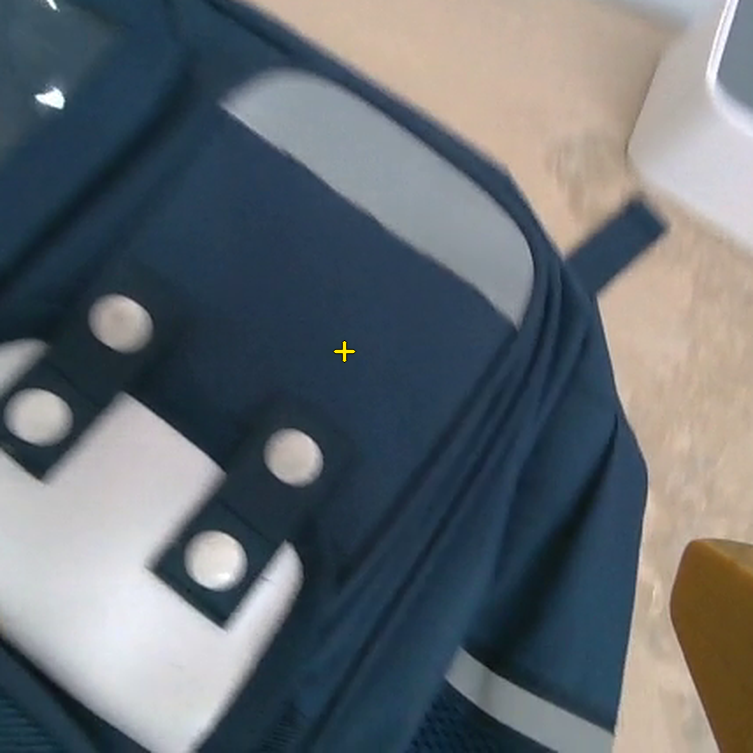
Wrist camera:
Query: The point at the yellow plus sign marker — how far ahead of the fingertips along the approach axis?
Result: 106 mm.
